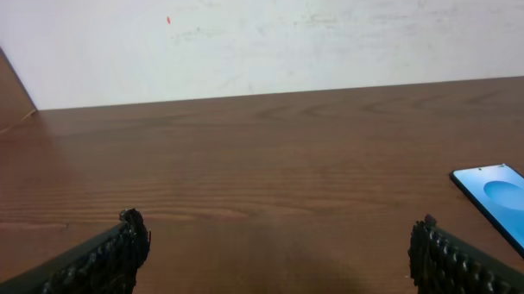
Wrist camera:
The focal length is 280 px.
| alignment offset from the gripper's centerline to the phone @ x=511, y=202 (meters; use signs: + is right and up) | 0.255, -0.123 |
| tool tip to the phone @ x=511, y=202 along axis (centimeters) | 17.2 |
